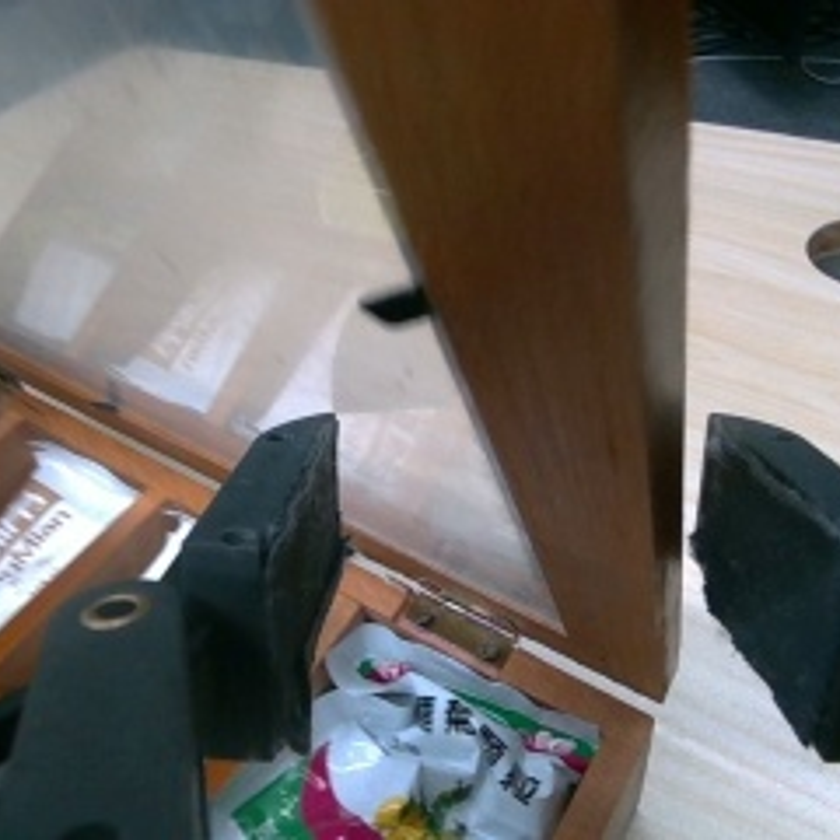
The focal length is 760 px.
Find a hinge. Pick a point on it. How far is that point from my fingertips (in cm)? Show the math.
Where the fingertips would meet: pixel (513, 463), depth ≈ 11.2 cm
Hinge: pixel (467, 628), depth ≈ 15.7 cm
Forward = object depth - fingertip depth = 15.7 - 11.2 = 4.5 cm
Right of the fingertips ≈ -0.6 cm
Down from the fingertips ≈ 3.7 cm
Straight-line distance = sqrt(forward^2 + right^2 + down^2) = sqrt(4.5^2 + (-0.6)^2 + 3.7^2) = 5.9 cm
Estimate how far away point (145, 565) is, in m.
0.189
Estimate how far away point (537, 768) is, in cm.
14.4
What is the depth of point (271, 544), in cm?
6.9
